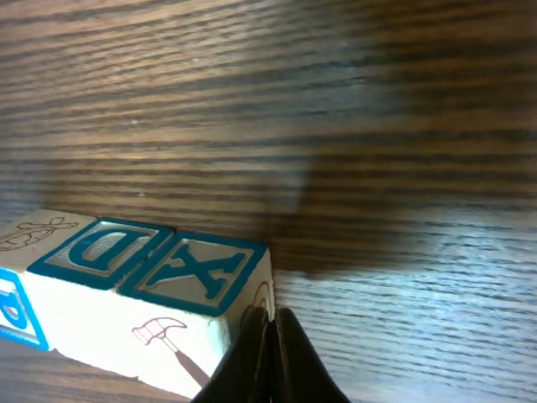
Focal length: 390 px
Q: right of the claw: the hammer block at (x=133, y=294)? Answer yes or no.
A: No.
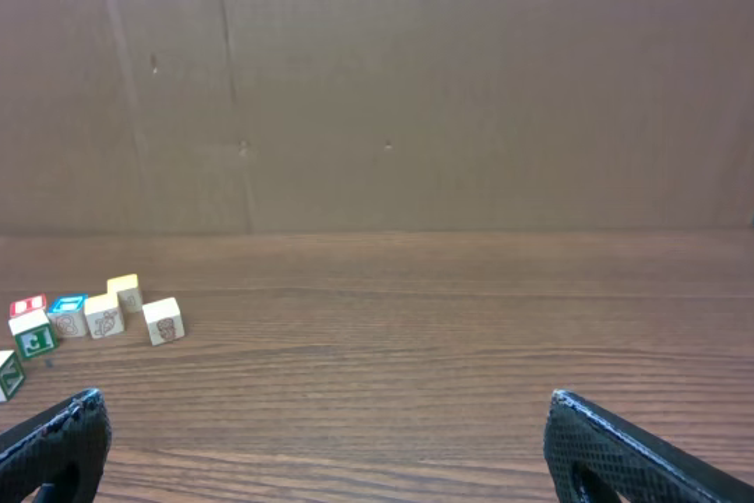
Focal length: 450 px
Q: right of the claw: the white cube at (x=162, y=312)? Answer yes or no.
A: No.
